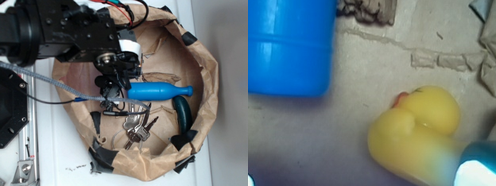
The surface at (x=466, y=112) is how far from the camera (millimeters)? The distance between the camera and the surface at (x=466, y=112) comes out to 95 mm.
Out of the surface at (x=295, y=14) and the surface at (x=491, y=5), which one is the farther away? In this photo, of the surface at (x=295, y=14) and the surface at (x=491, y=5), the more distant one is the surface at (x=491, y=5).
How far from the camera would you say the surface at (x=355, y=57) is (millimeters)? The scene depth at the surface at (x=355, y=57) is 92 mm.
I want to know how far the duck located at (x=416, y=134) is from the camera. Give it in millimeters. In this image, the depth of the duck located at (x=416, y=134) is roughly 80 mm.
